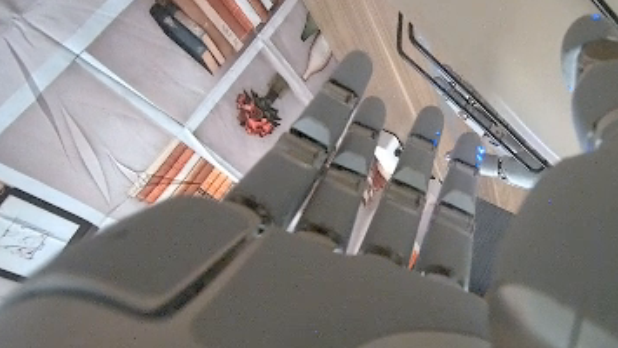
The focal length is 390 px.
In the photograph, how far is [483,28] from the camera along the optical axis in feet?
0.43

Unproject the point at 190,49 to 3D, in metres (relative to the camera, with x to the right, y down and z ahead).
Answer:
(-0.168, -0.174, 0.645)

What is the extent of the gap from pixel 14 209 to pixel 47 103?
13.0 cm

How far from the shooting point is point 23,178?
58.8 centimetres

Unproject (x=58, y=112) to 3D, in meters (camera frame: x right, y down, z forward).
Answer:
(-0.301, -0.073, 0.583)

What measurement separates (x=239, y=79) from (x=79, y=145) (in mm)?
235

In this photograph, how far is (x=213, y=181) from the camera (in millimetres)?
737

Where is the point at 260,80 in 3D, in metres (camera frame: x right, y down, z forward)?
(-0.078, -0.153, 0.727)

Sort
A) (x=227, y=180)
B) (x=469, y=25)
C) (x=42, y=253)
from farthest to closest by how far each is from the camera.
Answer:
(x=227, y=180) > (x=42, y=253) > (x=469, y=25)

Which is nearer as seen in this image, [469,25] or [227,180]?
[469,25]

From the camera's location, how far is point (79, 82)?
0.58 meters

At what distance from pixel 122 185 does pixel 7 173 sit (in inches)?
4.72

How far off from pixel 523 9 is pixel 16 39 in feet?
1.89

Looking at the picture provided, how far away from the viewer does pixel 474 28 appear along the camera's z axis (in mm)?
131

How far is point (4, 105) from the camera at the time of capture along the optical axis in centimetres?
55.2

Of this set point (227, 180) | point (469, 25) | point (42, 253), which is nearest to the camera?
point (469, 25)

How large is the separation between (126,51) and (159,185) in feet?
0.62

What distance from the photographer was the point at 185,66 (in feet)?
2.13

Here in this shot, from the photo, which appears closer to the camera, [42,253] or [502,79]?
[502,79]

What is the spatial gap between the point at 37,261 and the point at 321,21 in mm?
540

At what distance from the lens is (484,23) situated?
131mm

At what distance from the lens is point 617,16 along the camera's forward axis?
13.2cm

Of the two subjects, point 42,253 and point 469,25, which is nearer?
point 469,25
